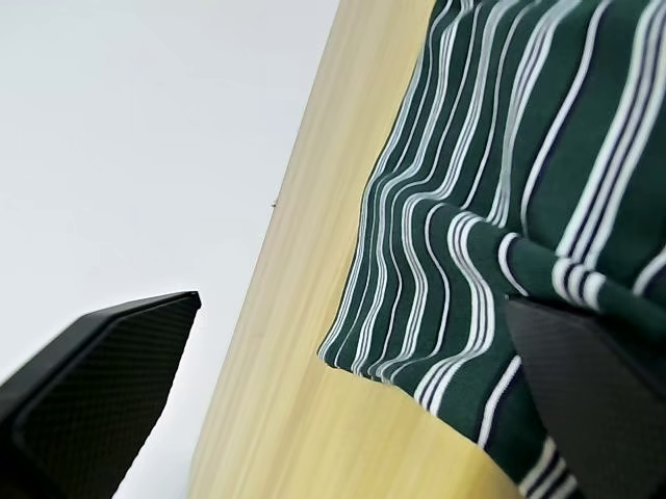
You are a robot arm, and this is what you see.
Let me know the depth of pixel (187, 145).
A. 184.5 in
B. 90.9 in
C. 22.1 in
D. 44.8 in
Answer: C
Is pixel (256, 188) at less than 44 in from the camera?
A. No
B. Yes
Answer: B
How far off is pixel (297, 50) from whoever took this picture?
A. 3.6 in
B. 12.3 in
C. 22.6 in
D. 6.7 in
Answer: C
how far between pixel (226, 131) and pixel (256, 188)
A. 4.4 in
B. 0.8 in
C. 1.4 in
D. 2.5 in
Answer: A
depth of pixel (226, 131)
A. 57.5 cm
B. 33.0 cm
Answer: A
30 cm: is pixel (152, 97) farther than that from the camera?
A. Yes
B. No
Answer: A
